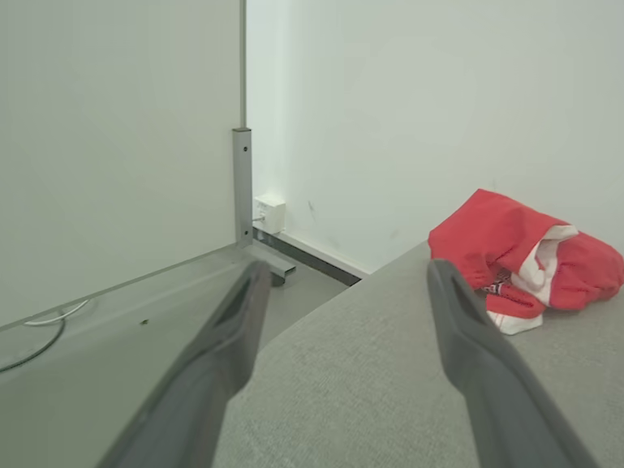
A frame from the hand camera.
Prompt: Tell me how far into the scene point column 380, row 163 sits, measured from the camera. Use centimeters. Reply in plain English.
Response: Estimated at 89.1 cm.

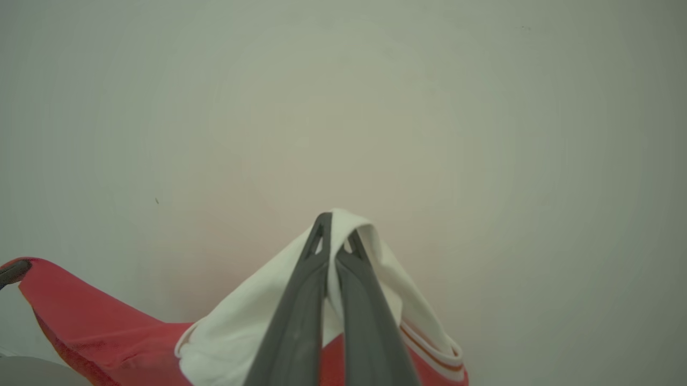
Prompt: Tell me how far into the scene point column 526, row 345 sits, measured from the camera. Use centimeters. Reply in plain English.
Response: Estimated at 33.4 cm.

